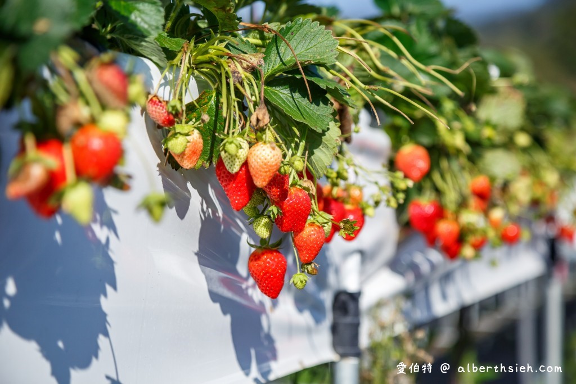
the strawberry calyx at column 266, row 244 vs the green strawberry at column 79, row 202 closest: the green strawberry
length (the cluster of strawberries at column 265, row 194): 17.2 centimeters
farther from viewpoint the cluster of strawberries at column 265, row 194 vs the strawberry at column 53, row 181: the cluster of strawberries
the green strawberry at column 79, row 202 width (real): 2.3 centimeters
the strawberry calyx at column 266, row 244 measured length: 2.7 centimeters
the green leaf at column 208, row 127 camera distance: 59.1 centimeters
